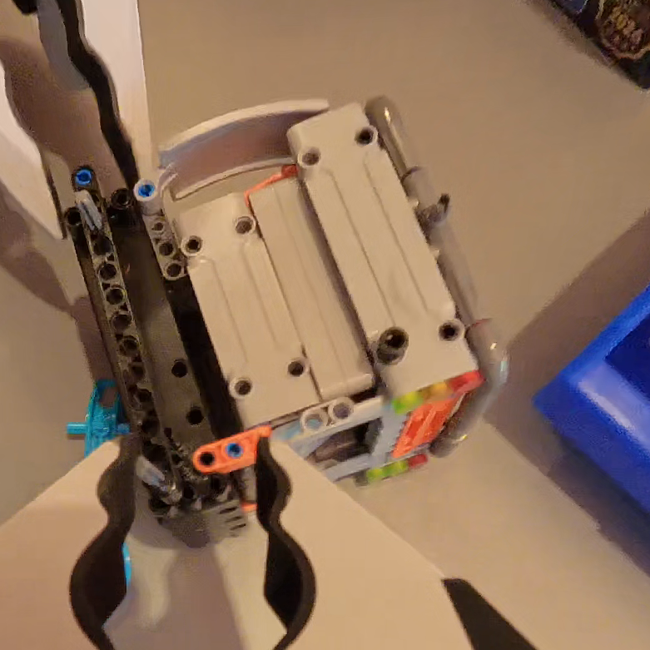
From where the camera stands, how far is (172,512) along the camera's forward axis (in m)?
0.202

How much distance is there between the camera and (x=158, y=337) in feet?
0.677

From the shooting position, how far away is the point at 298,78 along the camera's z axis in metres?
0.351

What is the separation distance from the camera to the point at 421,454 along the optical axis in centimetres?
25.7

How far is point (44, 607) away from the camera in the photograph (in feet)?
0.248

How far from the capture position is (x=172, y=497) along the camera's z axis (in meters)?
0.190

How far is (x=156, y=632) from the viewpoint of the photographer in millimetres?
231

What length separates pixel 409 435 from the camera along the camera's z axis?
22.4 cm

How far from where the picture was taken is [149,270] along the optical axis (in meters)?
0.216
